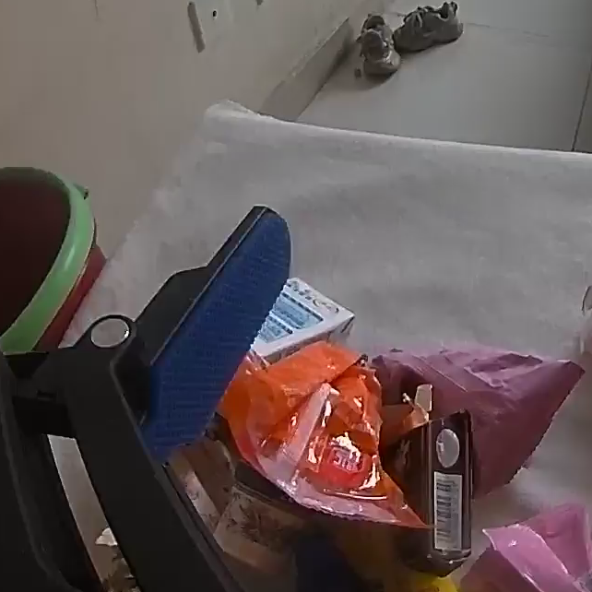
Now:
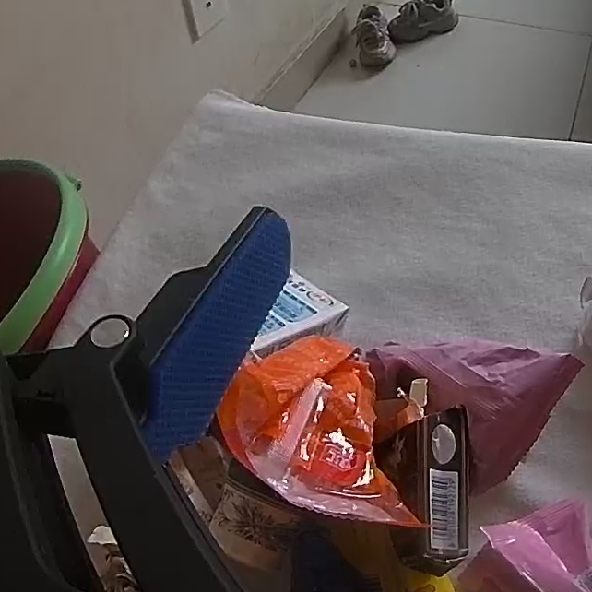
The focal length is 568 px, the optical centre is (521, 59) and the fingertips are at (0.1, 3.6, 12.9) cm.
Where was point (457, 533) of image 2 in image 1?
[460, 535]
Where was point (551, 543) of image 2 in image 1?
[553, 546]
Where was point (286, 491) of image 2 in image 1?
[294, 493]
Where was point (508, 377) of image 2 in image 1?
[511, 383]
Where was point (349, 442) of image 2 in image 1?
[356, 445]
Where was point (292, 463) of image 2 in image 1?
[300, 465]
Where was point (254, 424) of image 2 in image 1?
[264, 428]
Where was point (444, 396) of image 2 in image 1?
[448, 402]
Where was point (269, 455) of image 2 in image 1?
[278, 457]
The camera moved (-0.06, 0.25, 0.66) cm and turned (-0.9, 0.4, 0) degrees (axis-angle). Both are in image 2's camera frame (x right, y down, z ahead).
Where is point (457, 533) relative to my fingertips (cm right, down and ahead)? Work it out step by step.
Match in image 1: (460, 535)
Lens distortion: too large to triangulate
Estimated depth ≈ 16.1 cm
Right of the camera ≈ -2.5 cm
Down from the camera ≈ 18.3 cm
From the fingertips = (right, down, depth) - fingertips = (-2.5, 18.3, 16.1) - (0.1, 3.6, 12.9) = (-2.6, 14.7, 3.2) cm
Between the fingers? no
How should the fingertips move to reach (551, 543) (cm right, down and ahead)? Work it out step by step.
Match in image 1: (553, 546)
Lens distortion: too large to triangulate
Estimated depth ≈ 20.7 cm
Right of the camera ≈ 1.5 cm
Down from the camera ≈ 24.3 cm
From the fingertips = (right, down, depth) - fingertips = (1.5, 24.3, 20.7) - (0.1, 3.6, 12.9) = (1.4, 20.7, 7.8) cm
Between the fingers? no
